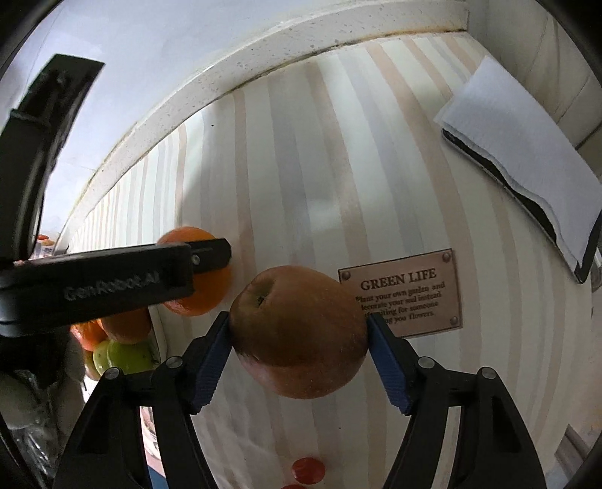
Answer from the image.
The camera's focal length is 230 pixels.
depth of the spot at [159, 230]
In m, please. The spot at [159, 230] sits about 0.22 m away.
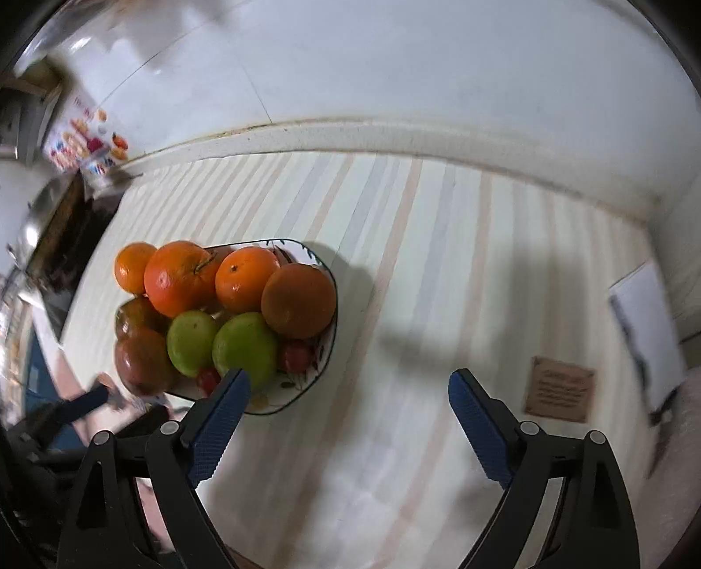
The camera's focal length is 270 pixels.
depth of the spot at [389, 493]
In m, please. The spot at [389, 493] sits about 0.16 m away.
